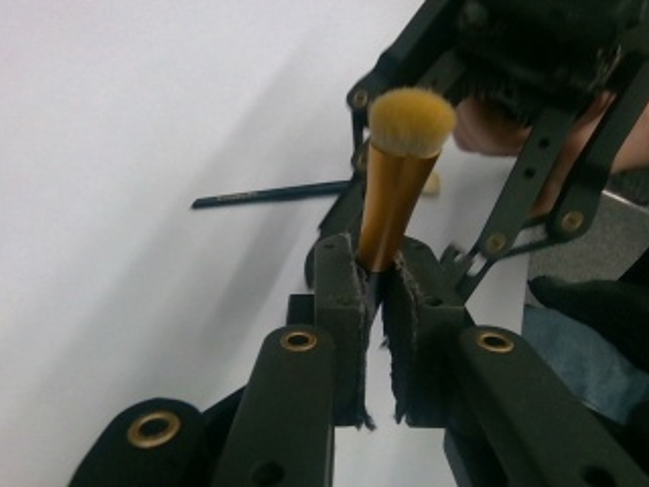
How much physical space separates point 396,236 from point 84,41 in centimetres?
32.5

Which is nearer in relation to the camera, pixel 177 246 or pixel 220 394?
pixel 220 394

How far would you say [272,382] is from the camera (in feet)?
0.208

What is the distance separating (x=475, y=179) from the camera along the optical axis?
31.9 centimetres

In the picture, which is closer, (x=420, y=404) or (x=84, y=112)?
(x=420, y=404)

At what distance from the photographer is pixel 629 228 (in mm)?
1194

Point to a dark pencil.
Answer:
(270,191)

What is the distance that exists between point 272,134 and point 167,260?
0.380ft

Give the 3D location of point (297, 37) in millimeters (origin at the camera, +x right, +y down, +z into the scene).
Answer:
(-23, -170, 362)

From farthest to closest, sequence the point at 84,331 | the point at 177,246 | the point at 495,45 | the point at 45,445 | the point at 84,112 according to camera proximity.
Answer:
the point at 84,112 > the point at 177,246 > the point at 84,331 > the point at 45,445 > the point at 495,45

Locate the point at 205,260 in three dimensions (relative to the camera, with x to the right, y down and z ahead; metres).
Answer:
(-0.066, 0.010, 0.245)

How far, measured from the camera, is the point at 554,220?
0.134 meters

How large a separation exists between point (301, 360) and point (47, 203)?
0.234 metres

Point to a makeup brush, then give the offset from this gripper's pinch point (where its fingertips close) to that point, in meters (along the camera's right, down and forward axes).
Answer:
(394,183), offset (0.000, -0.017, -0.040)

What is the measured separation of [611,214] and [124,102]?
1.306 metres

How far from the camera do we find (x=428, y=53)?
0.507 ft

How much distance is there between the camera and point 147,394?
0.204 m

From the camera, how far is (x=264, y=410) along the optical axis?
5.8 centimetres

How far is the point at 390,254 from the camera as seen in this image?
0.093 metres
